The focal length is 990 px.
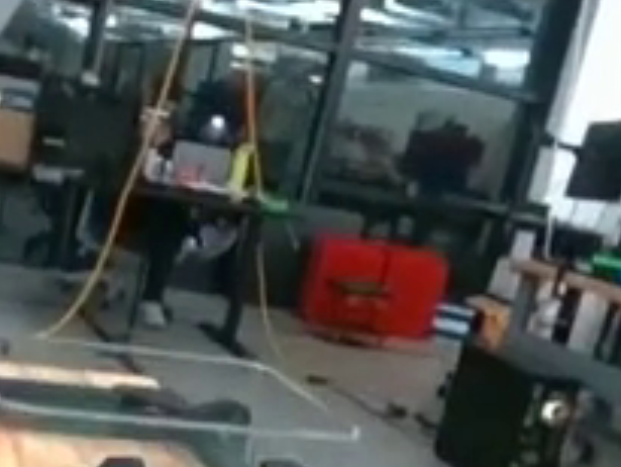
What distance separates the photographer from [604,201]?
423.6 cm

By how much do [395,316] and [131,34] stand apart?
87.71 inches

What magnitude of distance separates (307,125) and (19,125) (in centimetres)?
187.1

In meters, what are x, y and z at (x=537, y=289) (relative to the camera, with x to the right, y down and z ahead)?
(0.860, 0.230, 4.061)

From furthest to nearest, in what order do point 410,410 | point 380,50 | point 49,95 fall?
1. point 380,50
2. point 410,410
3. point 49,95

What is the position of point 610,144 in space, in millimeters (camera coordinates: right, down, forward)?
(1175, -341, 4322)

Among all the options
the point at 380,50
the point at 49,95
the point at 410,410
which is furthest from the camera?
the point at 380,50

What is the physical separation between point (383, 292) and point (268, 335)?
0.827m

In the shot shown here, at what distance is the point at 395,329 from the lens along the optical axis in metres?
5.909

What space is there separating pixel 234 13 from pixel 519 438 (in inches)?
104.31

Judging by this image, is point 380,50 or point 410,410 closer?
point 410,410

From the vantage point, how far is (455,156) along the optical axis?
5.878 meters

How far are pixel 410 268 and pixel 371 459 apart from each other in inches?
89.61

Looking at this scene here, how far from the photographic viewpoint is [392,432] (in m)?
4.126

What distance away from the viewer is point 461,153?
5.889 m

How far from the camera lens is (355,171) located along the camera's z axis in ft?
18.509

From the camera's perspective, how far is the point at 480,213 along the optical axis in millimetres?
6014

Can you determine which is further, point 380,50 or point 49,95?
point 380,50

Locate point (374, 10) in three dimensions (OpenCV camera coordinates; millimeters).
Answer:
(303, -1159, 5524)

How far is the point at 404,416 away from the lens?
4.431 metres

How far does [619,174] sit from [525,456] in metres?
1.249

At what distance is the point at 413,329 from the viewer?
5.959m
